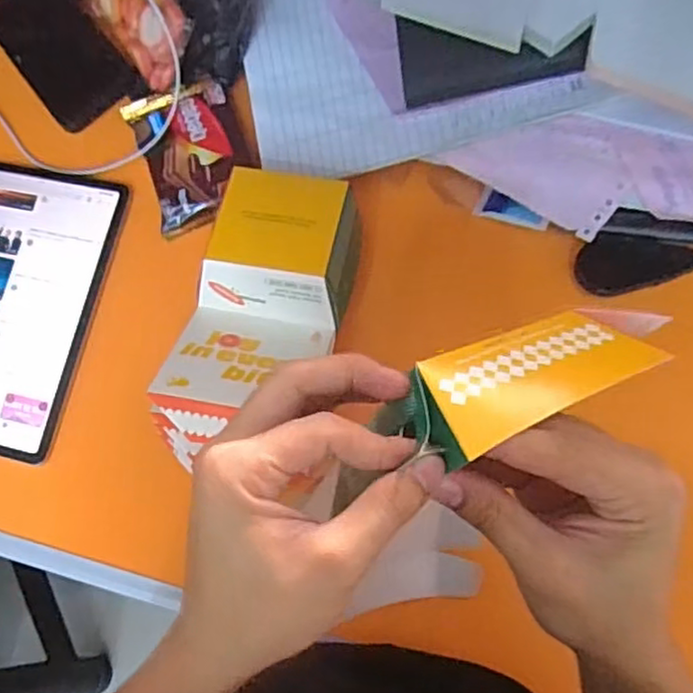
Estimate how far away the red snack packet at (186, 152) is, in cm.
57.9
